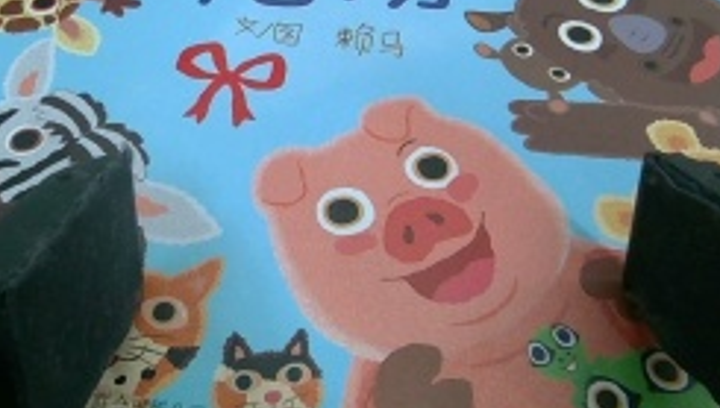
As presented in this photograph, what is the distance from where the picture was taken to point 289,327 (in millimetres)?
99

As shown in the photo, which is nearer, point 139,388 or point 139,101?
point 139,388

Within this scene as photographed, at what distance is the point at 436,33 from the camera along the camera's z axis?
0.448ft

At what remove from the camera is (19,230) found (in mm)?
65

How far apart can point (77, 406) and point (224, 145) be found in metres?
0.06

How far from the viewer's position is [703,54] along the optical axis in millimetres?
136

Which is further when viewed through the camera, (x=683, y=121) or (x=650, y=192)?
(x=683, y=121)

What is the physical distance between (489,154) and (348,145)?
26mm

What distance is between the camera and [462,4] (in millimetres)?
143

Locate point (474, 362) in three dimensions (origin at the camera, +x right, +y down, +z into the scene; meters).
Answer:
(0.017, 0.023, 0.097)

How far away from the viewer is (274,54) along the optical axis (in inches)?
5.19

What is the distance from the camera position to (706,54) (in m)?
0.14

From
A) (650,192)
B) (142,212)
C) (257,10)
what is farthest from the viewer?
(257,10)

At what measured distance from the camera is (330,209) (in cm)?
11.1

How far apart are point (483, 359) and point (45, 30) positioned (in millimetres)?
112

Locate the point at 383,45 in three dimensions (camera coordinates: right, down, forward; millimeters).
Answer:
(5, -34, 134)

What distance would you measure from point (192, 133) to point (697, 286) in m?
0.09

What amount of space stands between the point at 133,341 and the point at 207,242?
0.02 m

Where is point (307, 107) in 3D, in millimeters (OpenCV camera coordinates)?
(-10, -19, 124)

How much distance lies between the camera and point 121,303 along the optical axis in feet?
0.28

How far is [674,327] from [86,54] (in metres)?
0.12

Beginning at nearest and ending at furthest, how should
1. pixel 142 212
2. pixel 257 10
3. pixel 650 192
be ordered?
pixel 650 192 < pixel 142 212 < pixel 257 10

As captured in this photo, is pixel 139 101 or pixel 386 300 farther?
pixel 139 101
